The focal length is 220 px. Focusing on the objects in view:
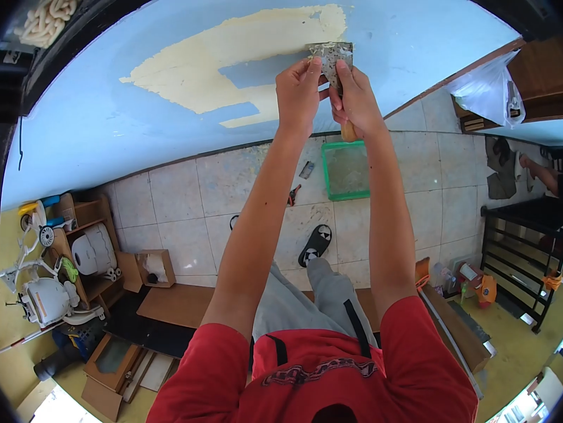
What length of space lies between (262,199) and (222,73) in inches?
9.91

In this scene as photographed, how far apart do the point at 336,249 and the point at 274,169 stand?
1.150m

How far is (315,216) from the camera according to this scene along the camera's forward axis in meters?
1.299

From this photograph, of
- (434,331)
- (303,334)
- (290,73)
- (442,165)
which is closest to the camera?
(434,331)

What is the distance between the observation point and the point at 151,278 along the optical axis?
145.8 cm

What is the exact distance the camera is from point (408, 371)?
0.571ft

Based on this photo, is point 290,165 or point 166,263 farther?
point 166,263

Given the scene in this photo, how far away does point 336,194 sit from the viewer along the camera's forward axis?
3.882 feet

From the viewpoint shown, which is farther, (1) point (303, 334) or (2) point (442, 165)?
(2) point (442, 165)

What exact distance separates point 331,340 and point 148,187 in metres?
1.509

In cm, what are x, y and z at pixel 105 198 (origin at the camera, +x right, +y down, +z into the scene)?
(-148.4, -11.4, 137.9)

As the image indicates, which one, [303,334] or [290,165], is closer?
[290,165]

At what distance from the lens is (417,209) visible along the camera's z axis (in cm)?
123.9

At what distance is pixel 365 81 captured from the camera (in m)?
0.267

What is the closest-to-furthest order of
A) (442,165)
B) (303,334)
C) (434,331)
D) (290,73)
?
(434,331) → (290,73) → (303,334) → (442,165)

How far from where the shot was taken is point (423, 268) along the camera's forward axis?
1286 mm

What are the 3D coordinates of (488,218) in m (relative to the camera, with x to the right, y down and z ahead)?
(1.758, 0.051, 1.200)

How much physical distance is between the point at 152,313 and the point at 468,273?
2252mm

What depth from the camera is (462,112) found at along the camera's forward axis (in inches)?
40.33

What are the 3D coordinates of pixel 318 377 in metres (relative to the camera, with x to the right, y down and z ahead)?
(0.053, 0.238, 0.241)

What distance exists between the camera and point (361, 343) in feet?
1.402

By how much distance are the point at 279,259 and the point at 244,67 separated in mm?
1256

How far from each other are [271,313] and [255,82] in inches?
23.95
